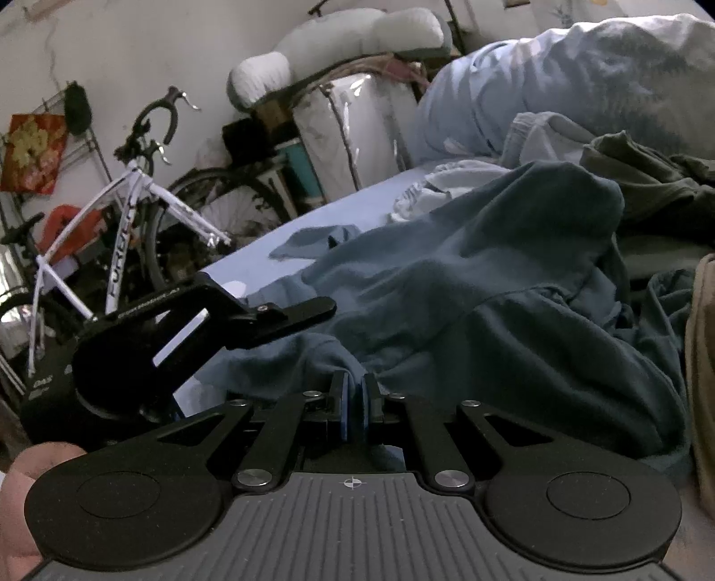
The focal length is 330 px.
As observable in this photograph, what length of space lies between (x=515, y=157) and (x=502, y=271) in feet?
1.165

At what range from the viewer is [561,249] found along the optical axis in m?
0.204

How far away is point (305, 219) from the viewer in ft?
2.090

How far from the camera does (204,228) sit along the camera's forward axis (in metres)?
1.090

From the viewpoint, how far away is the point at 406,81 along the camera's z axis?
90.9cm

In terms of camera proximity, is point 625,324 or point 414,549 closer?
point 414,549

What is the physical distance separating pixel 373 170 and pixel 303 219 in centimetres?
45.6

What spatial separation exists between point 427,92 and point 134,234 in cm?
107.2

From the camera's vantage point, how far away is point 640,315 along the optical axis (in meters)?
0.161

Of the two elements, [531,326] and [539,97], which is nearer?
[531,326]

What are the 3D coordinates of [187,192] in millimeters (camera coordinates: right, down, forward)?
(-636, -402, 1110)

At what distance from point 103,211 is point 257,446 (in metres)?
1.590

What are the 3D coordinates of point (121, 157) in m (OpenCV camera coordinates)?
(-0.838, -0.504, 0.905)

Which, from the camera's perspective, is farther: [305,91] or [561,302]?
[305,91]

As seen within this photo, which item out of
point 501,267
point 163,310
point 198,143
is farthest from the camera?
point 198,143

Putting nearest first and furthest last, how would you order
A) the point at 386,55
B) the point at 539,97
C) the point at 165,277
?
the point at 539,97 → the point at 386,55 → the point at 165,277

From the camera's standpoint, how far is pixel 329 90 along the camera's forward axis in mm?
845

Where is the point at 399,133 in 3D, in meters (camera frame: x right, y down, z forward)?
(0.139, -0.529, 0.980)

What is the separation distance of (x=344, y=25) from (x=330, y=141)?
0.424 m

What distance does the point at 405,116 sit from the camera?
3.160 feet

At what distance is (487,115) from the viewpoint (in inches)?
21.29

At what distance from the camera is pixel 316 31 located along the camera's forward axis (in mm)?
841

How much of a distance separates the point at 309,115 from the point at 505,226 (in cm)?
97.5
